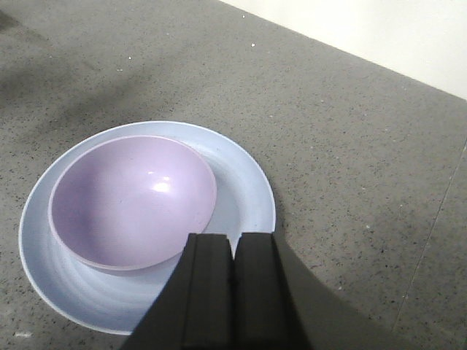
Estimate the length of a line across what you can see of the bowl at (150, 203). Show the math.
Real span: about 13.3 cm
Opposite edges: (49, 203), (214, 203)
Span in pixels = 214 - 49 = 165 px
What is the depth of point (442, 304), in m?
0.326
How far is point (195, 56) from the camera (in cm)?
55.8
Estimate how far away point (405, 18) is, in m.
0.518
